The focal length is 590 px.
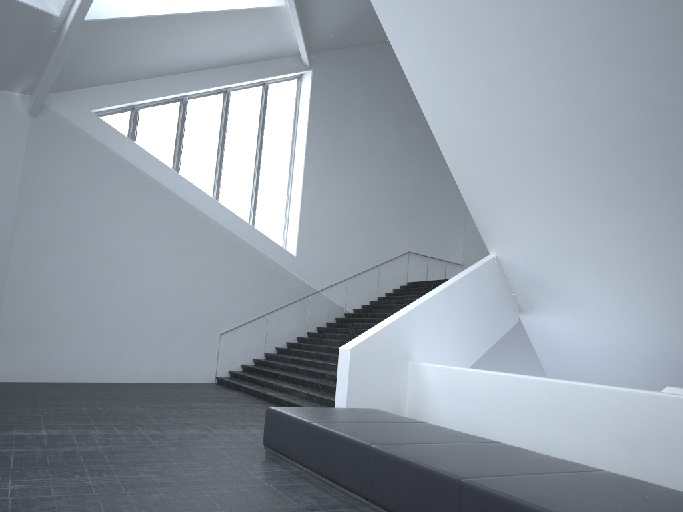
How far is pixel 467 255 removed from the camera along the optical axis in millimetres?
23348

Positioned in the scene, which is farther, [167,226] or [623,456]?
[167,226]

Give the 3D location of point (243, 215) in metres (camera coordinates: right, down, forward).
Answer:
(-2.83, -1.18, 17.02)

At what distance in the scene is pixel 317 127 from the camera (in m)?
18.4

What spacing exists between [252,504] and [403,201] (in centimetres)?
1698

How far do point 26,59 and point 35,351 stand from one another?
591 cm

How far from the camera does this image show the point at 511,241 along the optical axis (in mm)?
13288

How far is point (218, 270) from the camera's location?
1566 cm

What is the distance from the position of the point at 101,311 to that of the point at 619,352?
11737 millimetres

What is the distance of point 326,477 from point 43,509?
91.9 inches

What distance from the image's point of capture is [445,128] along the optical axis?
11.9 meters

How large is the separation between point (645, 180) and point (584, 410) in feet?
11.9

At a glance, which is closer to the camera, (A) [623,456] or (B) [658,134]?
(A) [623,456]

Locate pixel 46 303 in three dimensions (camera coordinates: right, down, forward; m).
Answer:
(-6.31, 1.01, 12.64)

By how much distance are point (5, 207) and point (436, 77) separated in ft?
29.2

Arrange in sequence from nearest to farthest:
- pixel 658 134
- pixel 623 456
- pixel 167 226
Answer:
1. pixel 623 456
2. pixel 658 134
3. pixel 167 226

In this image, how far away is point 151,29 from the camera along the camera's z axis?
513 inches

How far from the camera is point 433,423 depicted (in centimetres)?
1015

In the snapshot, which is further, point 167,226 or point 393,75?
point 393,75

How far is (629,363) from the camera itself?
13245 mm

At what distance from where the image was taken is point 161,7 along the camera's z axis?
12.9 metres

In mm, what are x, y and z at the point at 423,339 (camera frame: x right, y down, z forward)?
(1587, 1613, 11490)

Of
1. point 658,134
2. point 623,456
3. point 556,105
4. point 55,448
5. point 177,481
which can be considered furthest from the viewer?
point 556,105
